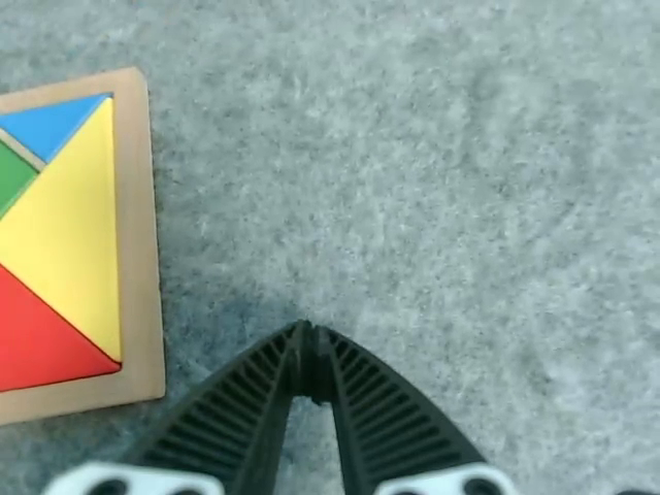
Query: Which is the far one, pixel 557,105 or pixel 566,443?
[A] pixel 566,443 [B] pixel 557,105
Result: B
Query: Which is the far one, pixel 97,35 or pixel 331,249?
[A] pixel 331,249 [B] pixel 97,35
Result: B
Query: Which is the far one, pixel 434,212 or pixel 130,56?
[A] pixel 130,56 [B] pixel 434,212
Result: A
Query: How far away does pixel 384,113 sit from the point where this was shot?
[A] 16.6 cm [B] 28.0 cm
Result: A
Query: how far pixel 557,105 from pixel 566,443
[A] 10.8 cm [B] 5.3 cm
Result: A
